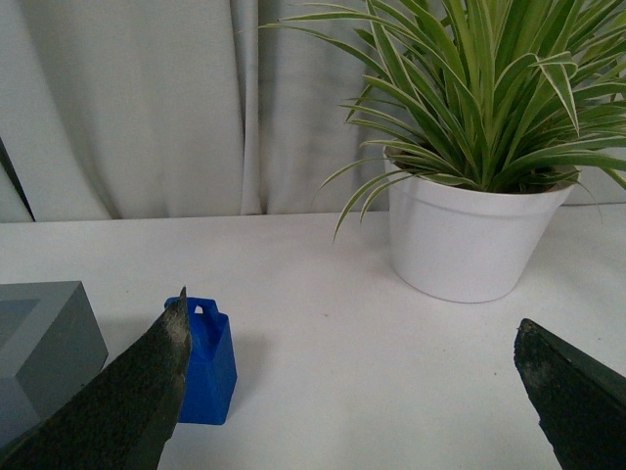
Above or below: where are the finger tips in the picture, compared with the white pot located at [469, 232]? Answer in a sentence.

In the picture, the finger tips are below the white pot located at [469, 232].

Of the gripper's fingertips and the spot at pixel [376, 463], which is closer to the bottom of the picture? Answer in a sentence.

The spot at pixel [376, 463] is closer to the bottom edge than the gripper's fingertips.

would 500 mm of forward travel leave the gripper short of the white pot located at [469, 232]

No

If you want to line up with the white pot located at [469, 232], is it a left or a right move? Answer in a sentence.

Aligning the TCP with the white pot located at [469, 232] requires a shift to the right.

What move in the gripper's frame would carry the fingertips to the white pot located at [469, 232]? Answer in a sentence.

The hand-frame displacement from the fingertips to the white pot located at [469, 232] is 130 mm right, 99 mm down and 229 mm forward.

